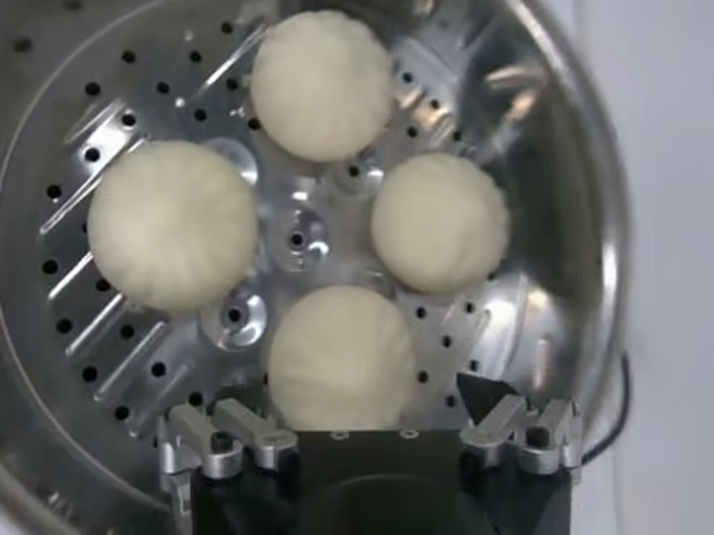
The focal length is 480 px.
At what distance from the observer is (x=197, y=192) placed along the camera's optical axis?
0.199 meters

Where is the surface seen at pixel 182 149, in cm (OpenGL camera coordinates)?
(-7.6, 5.1, -20.6)

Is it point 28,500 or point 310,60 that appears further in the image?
point 310,60

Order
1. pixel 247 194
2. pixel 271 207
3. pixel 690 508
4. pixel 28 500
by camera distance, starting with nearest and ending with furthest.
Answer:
pixel 28 500, pixel 247 194, pixel 271 207, pixel 690 508

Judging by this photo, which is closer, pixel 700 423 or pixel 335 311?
pixel 335 311

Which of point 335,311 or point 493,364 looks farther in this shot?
point 493,364

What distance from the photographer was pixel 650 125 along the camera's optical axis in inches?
20.78

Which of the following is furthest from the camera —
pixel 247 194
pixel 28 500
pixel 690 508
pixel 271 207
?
pixel 690 508

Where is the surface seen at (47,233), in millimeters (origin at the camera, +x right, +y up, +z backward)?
(-145, 16, -218)

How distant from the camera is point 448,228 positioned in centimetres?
23.6

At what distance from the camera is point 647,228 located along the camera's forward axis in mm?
516

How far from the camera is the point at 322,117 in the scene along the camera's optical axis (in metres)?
0.233

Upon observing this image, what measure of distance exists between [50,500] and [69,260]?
10.8 centimetres

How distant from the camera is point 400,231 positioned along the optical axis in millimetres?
244

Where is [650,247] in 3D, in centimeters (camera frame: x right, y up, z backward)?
(31.0, 2.0, -51.4)

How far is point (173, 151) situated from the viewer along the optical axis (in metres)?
0.203

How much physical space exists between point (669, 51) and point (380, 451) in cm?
60.1

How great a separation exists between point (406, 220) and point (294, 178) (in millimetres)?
66

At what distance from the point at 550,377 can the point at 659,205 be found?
37.6 cm

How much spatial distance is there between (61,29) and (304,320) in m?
0.176

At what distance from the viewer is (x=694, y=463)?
1.624 feet

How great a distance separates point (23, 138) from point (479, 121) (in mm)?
236

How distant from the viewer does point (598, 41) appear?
0.522 metres
